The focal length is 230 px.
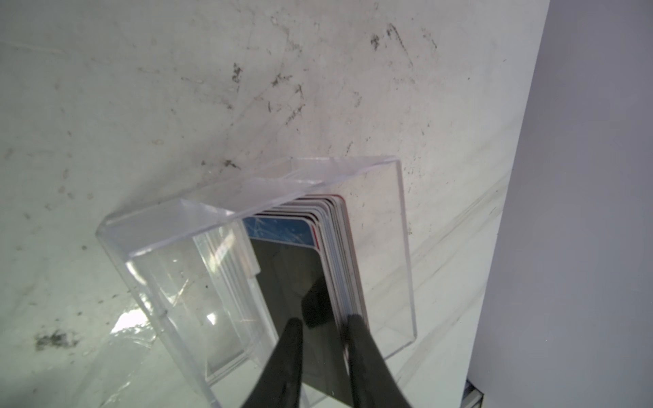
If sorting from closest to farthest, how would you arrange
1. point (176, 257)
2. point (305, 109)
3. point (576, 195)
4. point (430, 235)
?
1. point (176, 257)
2. point (305, 109)
3. point (430, 235)
4. point (576, 195)

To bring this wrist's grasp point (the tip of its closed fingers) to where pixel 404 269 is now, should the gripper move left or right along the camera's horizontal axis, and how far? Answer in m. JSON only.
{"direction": "right", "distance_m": 0.078}

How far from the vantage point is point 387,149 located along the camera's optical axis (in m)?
0.18

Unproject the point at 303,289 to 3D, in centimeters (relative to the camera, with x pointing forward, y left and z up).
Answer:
(9.5, 0.8, -3.5)

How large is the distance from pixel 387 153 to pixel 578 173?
0.31 m

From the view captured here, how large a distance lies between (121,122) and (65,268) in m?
0.06

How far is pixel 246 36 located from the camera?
114 mm

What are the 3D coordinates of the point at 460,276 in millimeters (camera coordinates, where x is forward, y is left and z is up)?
(283, -171, -88)

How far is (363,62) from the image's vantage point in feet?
0.50

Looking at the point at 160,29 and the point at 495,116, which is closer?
the point at 160,29

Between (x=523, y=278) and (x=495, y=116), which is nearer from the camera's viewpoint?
(x=495, y=116)

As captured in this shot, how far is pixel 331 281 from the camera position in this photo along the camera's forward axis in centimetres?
8.8

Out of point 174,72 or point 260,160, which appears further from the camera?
point 260,160

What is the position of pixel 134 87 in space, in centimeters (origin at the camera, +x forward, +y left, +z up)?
(9.6, 7.9, 4.4)

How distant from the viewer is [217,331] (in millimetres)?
136

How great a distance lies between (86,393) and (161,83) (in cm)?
13.9

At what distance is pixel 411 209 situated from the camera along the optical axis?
0.21 metres

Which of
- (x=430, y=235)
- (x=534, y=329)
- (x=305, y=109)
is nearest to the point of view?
(x=305, y=109)

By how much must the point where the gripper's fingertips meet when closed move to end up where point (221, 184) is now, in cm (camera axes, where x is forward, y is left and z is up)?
(2.7, 5.4, 5.8)

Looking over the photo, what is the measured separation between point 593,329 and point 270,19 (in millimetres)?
491

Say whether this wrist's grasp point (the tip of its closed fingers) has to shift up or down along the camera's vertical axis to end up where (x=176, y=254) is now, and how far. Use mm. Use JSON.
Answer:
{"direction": "up", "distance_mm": 25}

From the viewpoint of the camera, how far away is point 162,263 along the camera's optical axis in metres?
0.11

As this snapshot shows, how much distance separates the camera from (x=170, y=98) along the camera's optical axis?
104mm

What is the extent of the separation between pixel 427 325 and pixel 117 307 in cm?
28.1

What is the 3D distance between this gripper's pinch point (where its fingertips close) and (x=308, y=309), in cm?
1.0

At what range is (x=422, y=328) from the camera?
0.26m

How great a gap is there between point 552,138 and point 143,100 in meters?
0.45
